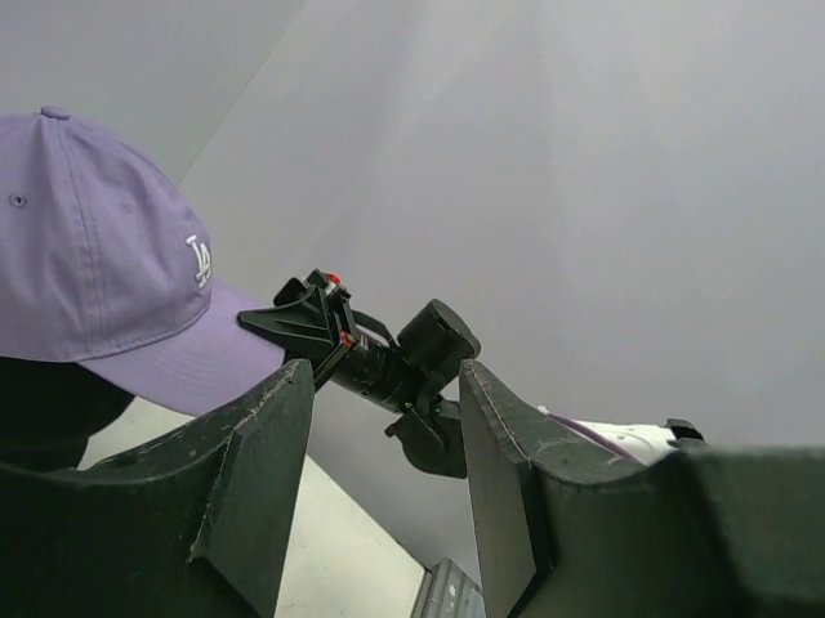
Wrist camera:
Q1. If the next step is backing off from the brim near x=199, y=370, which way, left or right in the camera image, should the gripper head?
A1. right

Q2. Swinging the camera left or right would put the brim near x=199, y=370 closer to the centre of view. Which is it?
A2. left

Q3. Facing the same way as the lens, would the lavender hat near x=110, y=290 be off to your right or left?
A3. left

